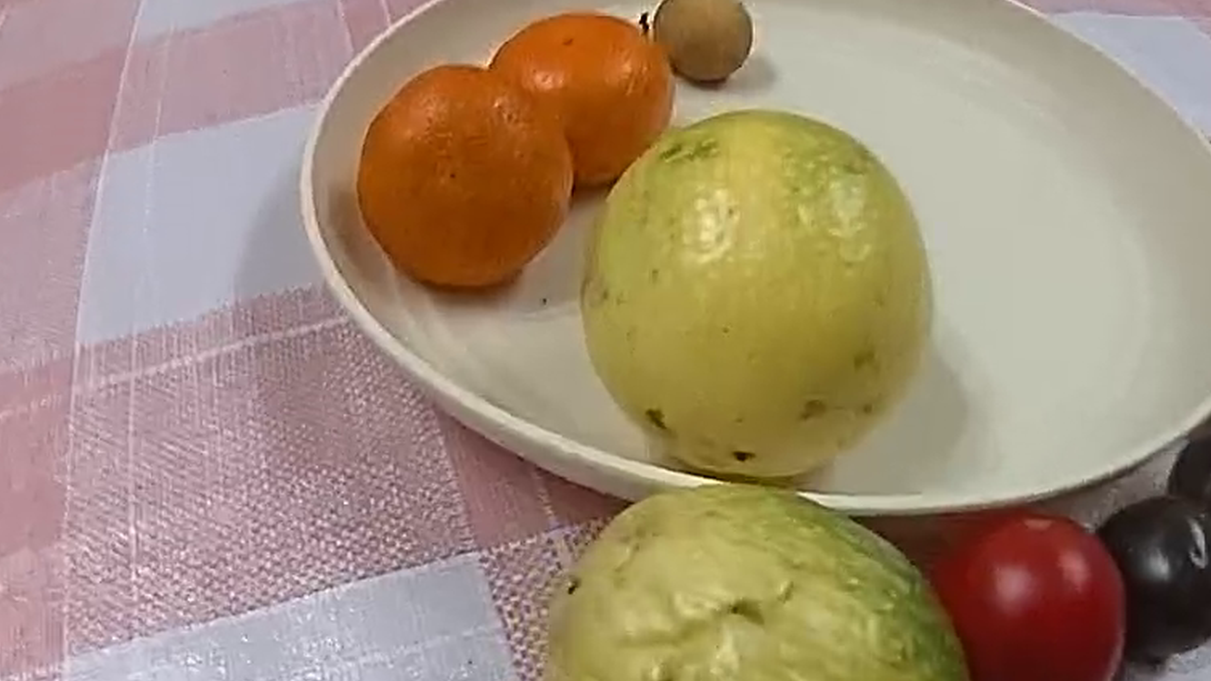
Q: Tell me if the large yellow-green fruit @ <754, 302> is wider than 4.5 cm.
A: Yes.
Q: From the camera, how far is the green fruit @ <754, 680> (centimetres)? Number only.
A: 10.6
Q: Can you tell me whether the plate @ <1092, 244> or the pink checked cloth is closer to the camera?
A: pink checked cloth
